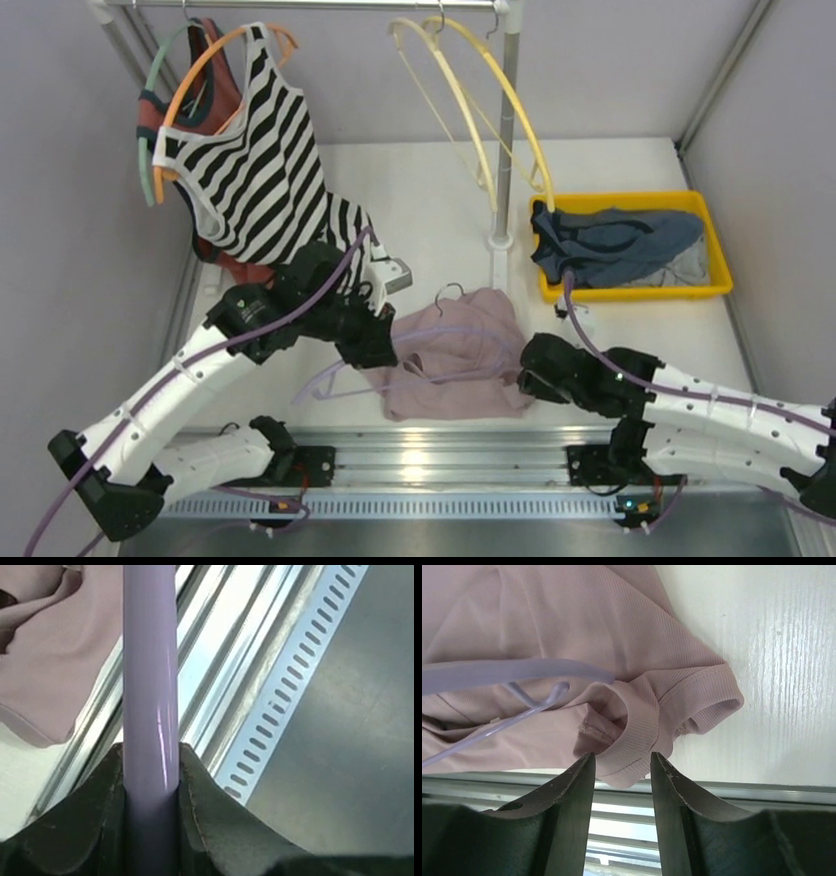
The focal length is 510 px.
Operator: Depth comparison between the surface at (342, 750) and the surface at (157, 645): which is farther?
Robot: The surface at (342, 750)
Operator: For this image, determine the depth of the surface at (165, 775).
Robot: 107 millimeters
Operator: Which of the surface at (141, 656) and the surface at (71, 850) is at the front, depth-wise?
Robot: The surface at (71, 850)
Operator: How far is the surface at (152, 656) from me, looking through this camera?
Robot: 109 millimeters
